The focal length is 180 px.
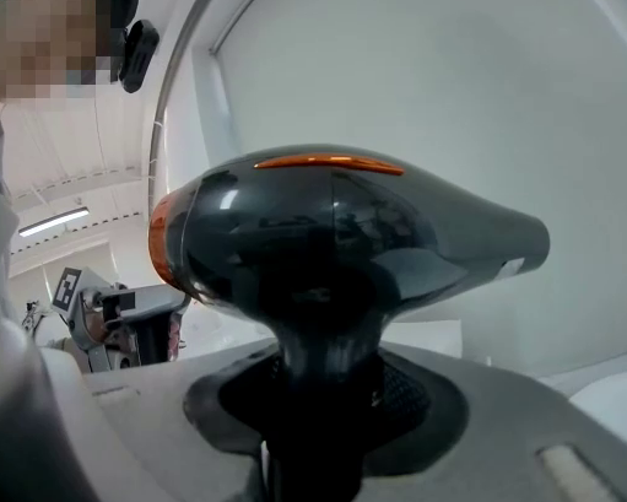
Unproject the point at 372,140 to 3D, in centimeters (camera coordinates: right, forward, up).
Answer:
(16.6, 46.5, 31.6)

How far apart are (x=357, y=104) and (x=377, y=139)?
0.132 metres

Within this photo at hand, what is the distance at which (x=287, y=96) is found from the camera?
60.1 centimetres

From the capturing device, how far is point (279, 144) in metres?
0.692

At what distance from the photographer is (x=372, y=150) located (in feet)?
1.553

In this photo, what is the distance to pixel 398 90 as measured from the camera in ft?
1.229

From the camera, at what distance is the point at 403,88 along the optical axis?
1.200 feet

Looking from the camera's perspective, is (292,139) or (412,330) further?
(292,139)

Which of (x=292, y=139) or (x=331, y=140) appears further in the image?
(x=292, y=139)

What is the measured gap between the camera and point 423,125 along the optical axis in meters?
0.369

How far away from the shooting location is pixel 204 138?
2.555ft

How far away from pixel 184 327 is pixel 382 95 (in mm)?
1862

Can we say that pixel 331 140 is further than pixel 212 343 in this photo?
No

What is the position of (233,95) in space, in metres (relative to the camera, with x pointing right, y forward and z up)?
(-0.456, 0.808, 0.869)

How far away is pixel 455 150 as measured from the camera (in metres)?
0.340

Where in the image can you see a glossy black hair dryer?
[342,235]

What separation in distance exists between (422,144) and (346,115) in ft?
0.821

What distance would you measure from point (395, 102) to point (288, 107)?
0.420m
